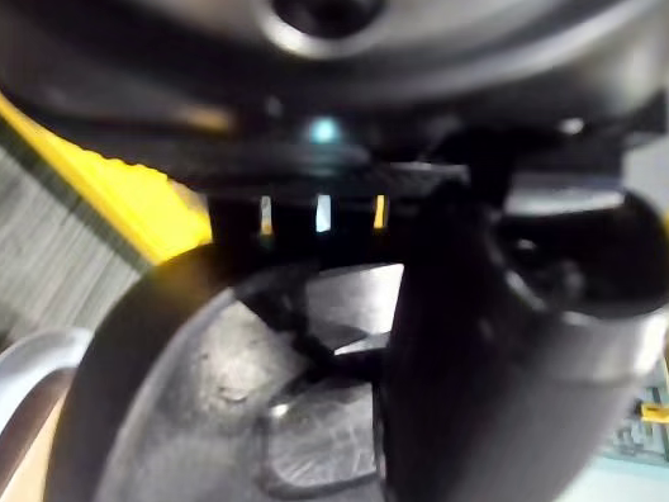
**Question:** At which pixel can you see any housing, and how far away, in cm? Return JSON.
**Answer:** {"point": [247, 437], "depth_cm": 8}

